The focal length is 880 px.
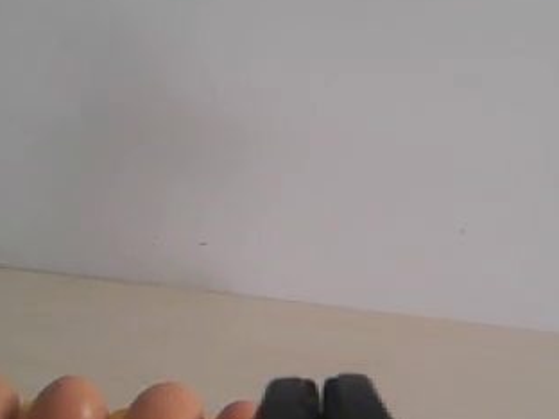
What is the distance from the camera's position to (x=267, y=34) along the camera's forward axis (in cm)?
66.2

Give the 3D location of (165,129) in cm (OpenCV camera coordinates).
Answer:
(-9.0, -6.3, 69.9)

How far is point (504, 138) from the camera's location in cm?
67.1

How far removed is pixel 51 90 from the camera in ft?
2.290

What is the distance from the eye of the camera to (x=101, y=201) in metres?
0.727

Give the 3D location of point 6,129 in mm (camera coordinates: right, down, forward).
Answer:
(-218, -64, 714)

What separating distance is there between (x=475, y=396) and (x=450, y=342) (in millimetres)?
80

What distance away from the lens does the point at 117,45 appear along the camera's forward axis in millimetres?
679

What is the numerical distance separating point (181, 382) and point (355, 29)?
28.4 centimetres

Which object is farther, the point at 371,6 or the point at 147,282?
the point at 147,282

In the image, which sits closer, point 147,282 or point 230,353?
point 230,353

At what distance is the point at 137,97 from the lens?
0.692 meters

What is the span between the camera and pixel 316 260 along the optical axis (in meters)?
0.725

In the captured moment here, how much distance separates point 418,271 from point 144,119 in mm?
252

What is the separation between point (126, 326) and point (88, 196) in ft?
0.393

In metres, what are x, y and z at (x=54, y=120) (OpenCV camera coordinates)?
(-0.178, -0.070, 0.707)

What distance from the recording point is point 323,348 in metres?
0.666

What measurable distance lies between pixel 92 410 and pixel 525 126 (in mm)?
391

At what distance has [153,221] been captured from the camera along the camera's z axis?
2.390ft

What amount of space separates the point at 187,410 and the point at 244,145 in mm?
291
